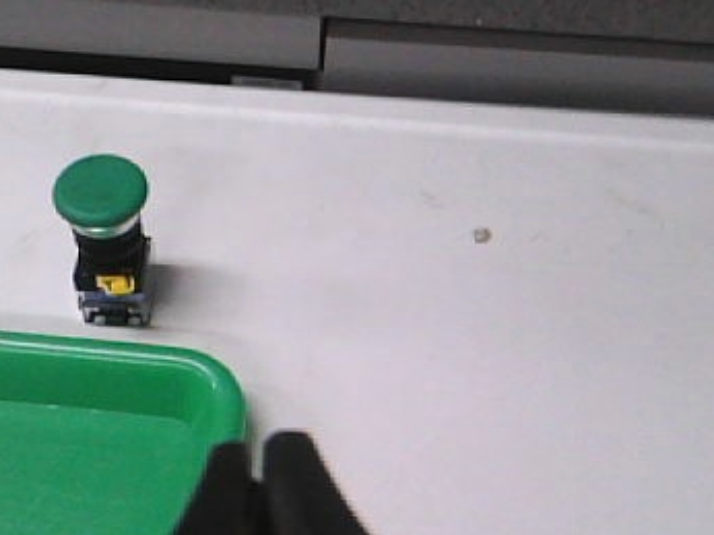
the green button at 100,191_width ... 3.7 cm
